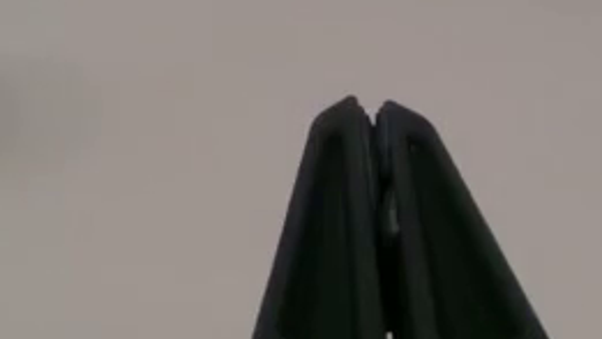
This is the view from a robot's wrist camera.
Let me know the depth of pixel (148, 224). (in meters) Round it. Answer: 0.42 m
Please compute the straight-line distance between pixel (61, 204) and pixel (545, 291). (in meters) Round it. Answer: 0.27 m
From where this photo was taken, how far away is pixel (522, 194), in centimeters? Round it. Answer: 42 cm
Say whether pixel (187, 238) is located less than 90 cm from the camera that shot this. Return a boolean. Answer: True
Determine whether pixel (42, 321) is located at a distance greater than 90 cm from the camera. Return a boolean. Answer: False
